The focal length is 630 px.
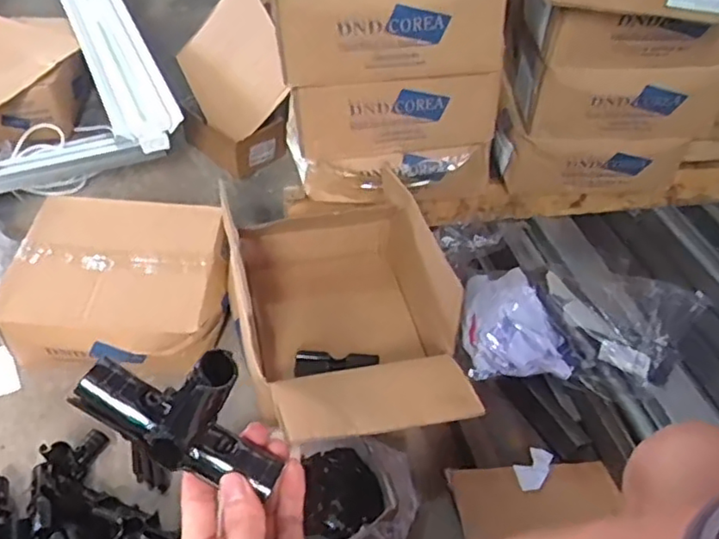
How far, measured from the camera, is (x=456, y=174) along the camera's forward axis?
1073 millimetres

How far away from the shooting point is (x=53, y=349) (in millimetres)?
961

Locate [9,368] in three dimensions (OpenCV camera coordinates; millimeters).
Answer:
(-559, 159, 1010)

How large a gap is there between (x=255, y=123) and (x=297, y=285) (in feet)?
1.53

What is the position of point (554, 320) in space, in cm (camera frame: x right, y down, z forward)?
(29.7, 7.8, 97.0)

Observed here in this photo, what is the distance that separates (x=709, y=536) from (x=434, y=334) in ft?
1.94

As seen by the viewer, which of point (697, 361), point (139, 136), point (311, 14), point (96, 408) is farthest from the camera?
point (139, 136)

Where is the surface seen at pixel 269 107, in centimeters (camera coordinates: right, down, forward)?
(-19.0, -34.1, 133.3)

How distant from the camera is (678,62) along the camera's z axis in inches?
37.36

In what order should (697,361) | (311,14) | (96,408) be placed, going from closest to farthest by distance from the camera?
(96,408), (311,14), (697,361)

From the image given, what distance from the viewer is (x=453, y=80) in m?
0.92

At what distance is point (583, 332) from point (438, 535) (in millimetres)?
371

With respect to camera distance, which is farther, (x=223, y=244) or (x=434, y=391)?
(x=223, y=244)

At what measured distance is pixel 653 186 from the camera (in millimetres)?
1226

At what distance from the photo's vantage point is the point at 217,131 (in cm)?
136.7

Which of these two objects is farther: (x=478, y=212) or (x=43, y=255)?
(x=478, y=212)

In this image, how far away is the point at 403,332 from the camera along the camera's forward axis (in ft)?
3.61

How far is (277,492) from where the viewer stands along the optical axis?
395 millimetres

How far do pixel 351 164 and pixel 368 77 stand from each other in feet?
0.53

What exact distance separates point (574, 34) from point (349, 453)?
67.9 cm

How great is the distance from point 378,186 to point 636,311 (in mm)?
457

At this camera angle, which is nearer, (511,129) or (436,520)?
(436,520)

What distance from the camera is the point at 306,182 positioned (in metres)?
1.07
